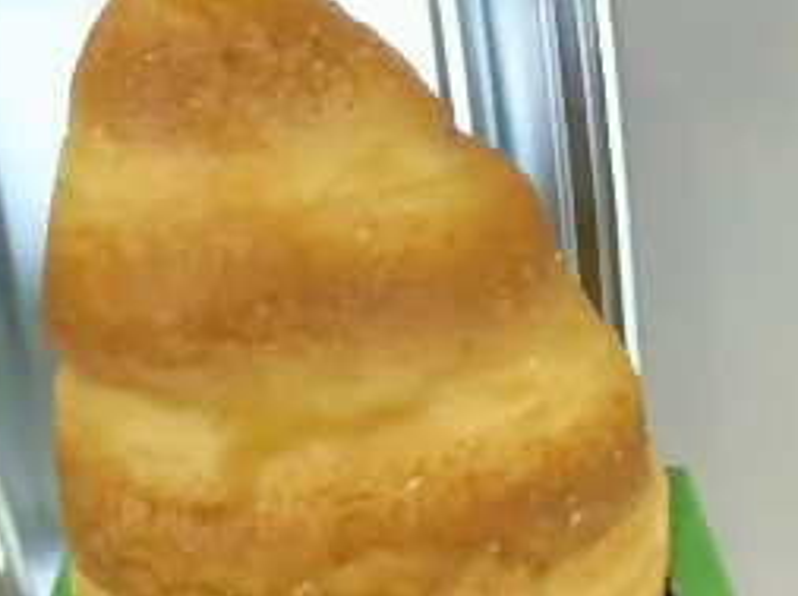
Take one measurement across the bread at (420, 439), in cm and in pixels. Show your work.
True span ≈ 5.5 cm
Edges: (64, 493), (641, 406)
Apparent span = √((641 − 64)² + (493 − 406)²) = 584 px
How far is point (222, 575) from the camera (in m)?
0.095
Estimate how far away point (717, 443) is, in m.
0.235
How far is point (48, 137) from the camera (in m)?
0.202
